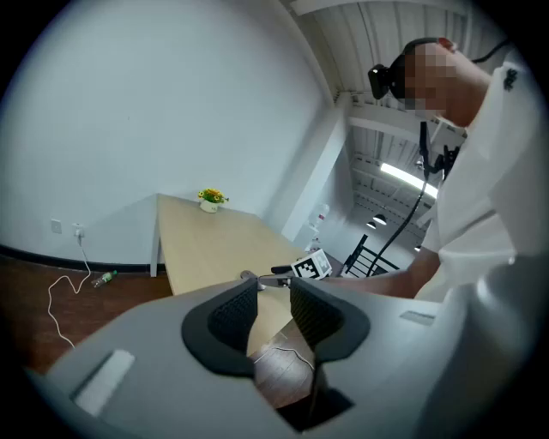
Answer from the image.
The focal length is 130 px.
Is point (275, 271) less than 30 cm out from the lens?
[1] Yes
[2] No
[2] No
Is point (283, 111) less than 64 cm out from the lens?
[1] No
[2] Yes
[1] No
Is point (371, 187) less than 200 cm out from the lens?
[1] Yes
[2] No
[2] No
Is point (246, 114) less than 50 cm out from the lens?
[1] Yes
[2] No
[2] No
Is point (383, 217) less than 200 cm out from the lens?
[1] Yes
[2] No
[2] No
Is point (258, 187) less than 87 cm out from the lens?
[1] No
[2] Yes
[1] No
